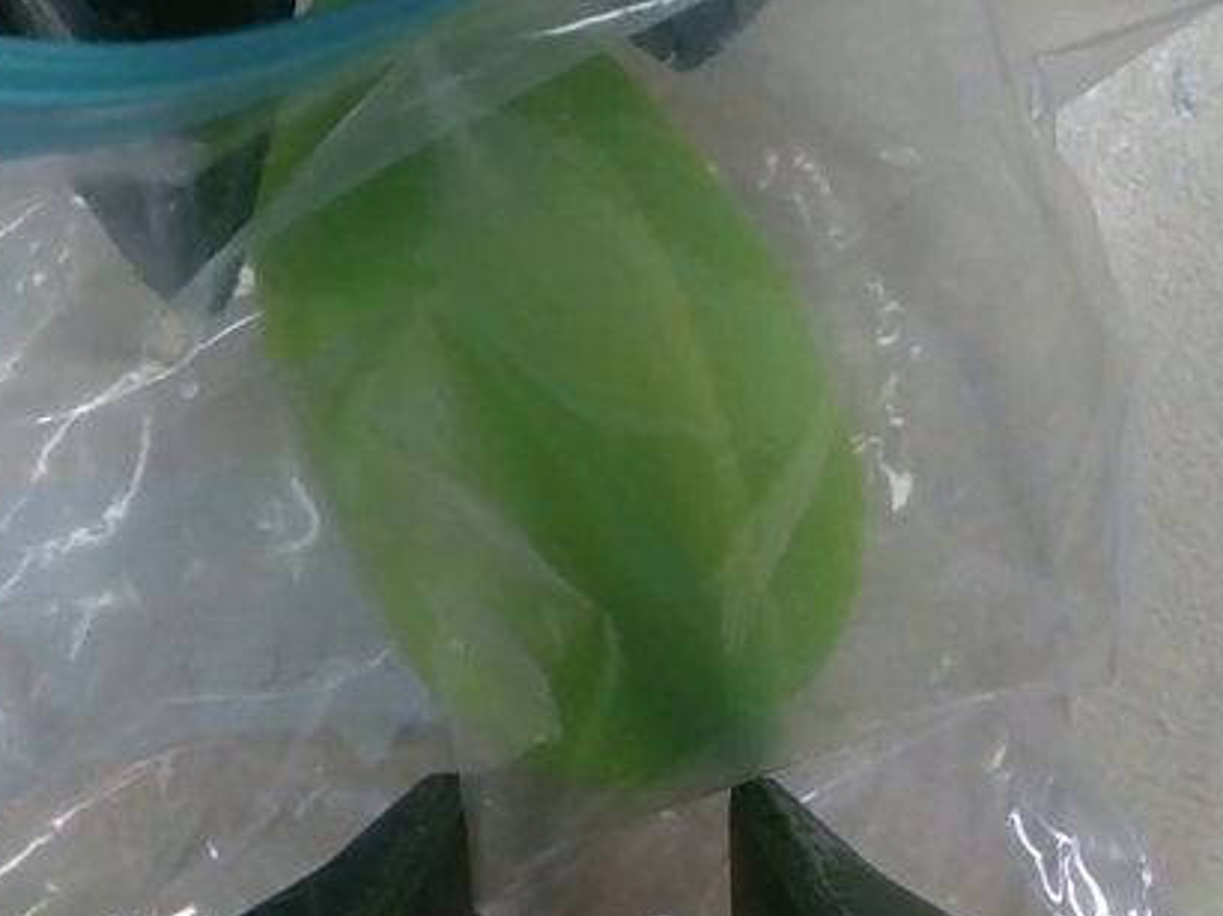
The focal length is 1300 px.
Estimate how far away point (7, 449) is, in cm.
16.7
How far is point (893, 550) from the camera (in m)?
0.18
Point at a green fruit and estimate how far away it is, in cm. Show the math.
Pixel: (541, 341)
Endpoints: (429, 144), (752, 763)
Size in pixels = sqrt((752 - 429)^2 + (763 - 144)^2) = 698 px
Real size ≈ 7.1 cm
Distance from the camera = focal length * real size / size in pixels = 1300 * 7.1 / 698 = 13.2 cm
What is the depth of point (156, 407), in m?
0.17
